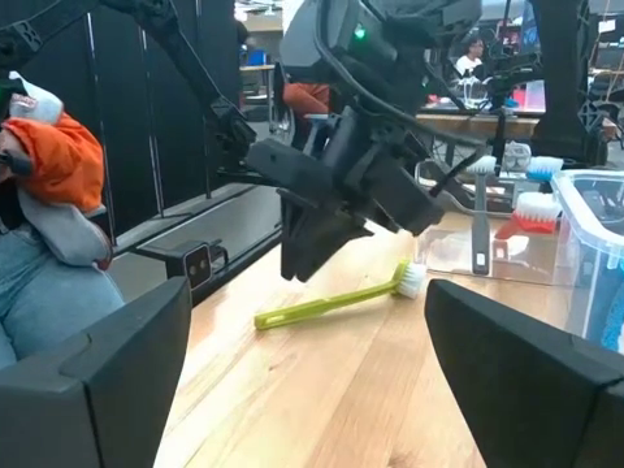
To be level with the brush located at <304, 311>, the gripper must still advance 27.5 cm.
